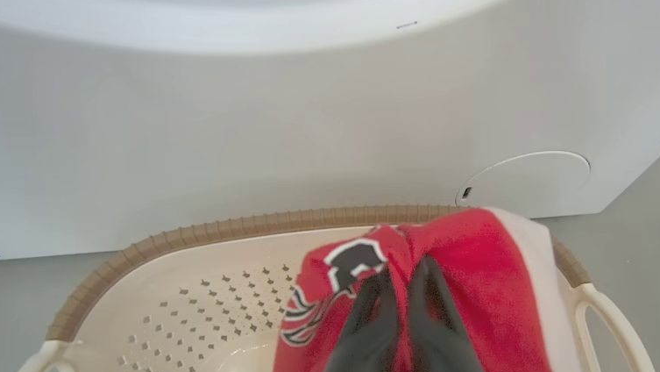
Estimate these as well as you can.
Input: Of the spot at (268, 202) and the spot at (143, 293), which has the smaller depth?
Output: spot at (143, 293)
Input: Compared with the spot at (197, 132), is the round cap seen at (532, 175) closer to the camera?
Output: No.
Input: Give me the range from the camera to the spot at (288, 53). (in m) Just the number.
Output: 0.224
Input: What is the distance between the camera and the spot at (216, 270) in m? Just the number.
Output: 0.297
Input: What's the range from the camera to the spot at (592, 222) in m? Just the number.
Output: 0.427
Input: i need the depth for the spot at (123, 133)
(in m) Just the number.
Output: 0.264
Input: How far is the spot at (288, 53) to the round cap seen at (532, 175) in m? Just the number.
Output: 0.215
